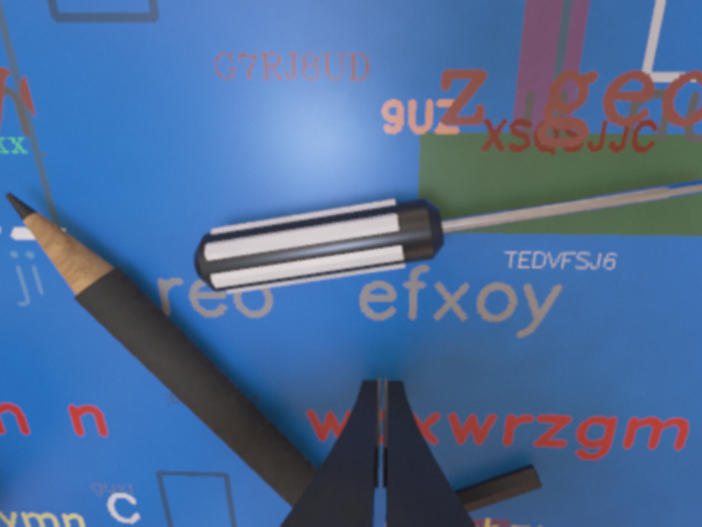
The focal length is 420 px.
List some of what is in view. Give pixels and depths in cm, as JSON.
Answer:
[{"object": "hex key", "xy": [499, 488], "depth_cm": 13.1}, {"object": "screwdriver", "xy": [366, 237], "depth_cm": 9.6}, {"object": "marker", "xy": [171, 357], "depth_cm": 11.7}]

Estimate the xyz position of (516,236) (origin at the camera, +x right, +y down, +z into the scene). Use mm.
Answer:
(44, -7, 108)

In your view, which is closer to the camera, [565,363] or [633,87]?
[633,87]

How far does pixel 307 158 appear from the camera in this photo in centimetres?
10.6

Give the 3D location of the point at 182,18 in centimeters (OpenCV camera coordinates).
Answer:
(-3.7, -5.5, 9.8)

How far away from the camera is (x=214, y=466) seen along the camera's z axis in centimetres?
14.4

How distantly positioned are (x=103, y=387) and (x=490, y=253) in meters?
0.123

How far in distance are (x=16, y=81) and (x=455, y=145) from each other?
0.347 ft

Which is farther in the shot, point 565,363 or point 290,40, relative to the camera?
point 565,363

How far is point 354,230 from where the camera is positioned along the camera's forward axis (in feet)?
0.314

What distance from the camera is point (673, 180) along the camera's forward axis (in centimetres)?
9.9

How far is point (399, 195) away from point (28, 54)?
93 millimetres

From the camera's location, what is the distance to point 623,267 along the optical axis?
10.8 cm

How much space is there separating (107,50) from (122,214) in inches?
1.54

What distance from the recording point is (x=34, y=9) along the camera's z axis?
0.332 feet

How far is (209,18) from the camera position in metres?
0.098

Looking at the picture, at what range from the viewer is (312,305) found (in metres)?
0.120
